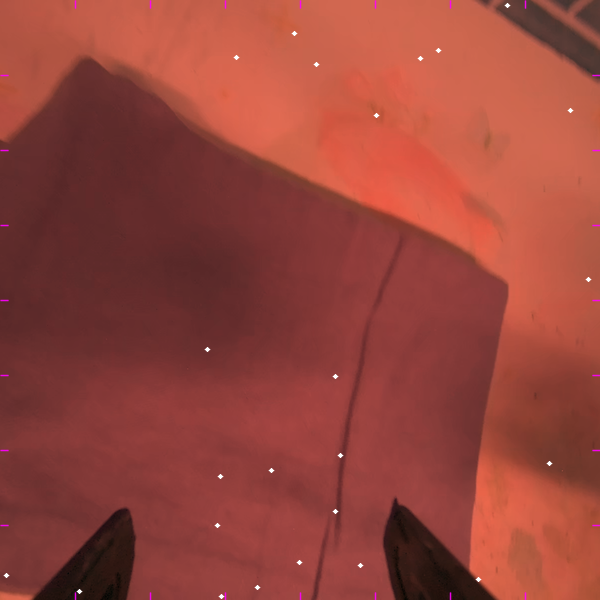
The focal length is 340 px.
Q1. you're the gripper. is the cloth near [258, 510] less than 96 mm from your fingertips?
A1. No.

